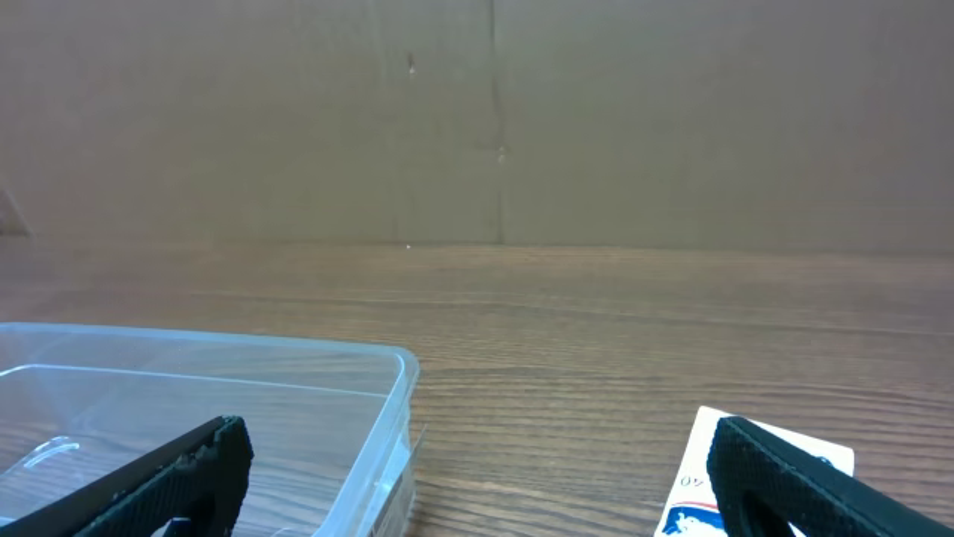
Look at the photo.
the box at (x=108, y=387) ahead of fingertips along the tool axis ... 19.7 centimetres.
TCP lateral offset to the box ... 25.7 centimetres left.
